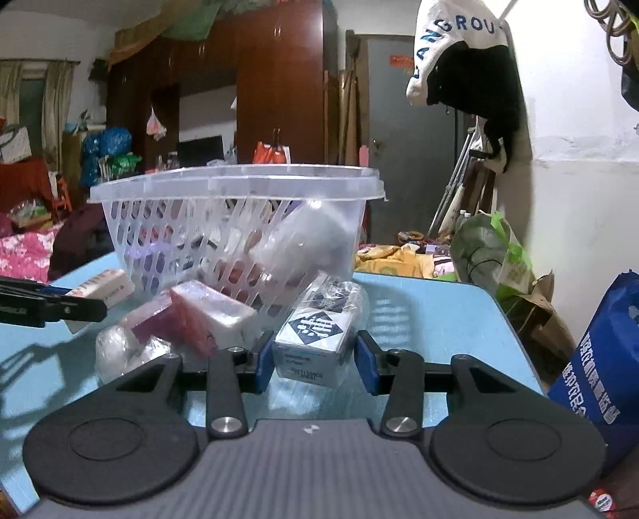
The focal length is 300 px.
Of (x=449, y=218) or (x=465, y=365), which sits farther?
(x=449, y=218)

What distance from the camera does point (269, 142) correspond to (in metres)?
2.338

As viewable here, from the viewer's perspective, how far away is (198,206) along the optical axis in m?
0.218

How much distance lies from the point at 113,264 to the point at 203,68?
2.716 meters

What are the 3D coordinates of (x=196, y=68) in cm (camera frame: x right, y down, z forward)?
(-115.1, -190.4, 223.7)

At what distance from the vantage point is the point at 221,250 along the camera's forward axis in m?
0.234

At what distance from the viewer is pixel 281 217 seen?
210 millimetres

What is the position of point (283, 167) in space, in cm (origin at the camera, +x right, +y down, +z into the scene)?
(-4.2, -12.8, 37.1)

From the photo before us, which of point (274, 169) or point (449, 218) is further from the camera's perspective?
point (449, 218)

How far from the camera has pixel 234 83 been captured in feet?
8.473

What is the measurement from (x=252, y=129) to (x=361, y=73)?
1146mm

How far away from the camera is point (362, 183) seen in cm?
19.2

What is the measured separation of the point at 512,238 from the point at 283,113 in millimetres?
2149

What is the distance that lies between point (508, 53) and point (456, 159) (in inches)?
61.42

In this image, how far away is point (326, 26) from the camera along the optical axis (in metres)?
1.952

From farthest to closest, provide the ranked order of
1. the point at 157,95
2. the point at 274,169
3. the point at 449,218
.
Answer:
1. the point at 157,95
2. the point at 449,218
3. the point at 274,169

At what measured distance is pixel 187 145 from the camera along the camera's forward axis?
2837 mm

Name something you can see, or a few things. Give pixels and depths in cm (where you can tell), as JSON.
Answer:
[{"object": "blue table", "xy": [431, 311], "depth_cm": 28.4}, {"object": "blue-and-white wrapped pack", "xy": [319, 323], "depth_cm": 12.8}, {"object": "red-and-white pack", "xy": [207, 315], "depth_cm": 17.6}, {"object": "basket", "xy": [236, 215], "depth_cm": 21.6}, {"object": "blue bag", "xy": [599, 359]}]
